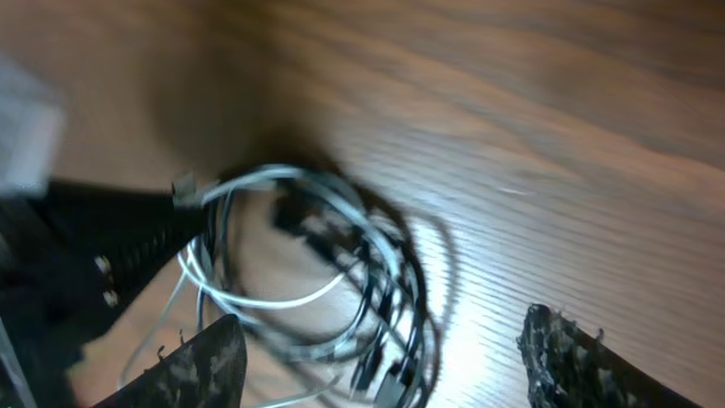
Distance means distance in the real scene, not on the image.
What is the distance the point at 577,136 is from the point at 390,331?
0.137 m

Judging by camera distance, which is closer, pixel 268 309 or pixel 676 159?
pixel 676 159

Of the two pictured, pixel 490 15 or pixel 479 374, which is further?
pixel 479 374

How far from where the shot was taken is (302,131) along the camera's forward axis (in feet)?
0.734

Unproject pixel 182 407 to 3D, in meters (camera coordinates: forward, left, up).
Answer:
(0.070, 0.030, -0.034)

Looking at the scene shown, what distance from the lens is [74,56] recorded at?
11.53 inches

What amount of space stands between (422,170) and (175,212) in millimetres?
133

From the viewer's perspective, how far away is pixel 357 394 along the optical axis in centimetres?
25.3

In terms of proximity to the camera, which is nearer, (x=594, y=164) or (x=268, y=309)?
(x=594, y=164)

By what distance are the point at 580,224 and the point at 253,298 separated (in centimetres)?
20.0

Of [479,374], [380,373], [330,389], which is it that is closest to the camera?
[479,374]

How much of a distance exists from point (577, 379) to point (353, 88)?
0.545 ft

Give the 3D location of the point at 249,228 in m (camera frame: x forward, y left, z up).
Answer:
(0.258, 0.070, -0.015)

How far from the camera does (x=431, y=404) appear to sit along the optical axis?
23.0 cm

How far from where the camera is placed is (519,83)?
0.559 feet

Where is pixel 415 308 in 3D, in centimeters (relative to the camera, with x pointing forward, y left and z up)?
(21.6, -2.8, -5.5)

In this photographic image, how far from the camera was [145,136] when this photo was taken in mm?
281

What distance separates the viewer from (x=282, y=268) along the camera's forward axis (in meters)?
0.255

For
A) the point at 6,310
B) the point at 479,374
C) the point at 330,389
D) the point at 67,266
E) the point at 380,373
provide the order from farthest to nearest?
1. the point at 330,389
2. the point at 380,373
3. the point at 479,374
4. the point at 67,266
5. the point at 6,310

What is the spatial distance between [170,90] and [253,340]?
17.1 centimetres

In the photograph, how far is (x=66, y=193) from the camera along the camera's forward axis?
193mm

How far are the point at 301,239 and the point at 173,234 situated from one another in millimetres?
69

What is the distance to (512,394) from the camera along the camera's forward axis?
0.206 meters
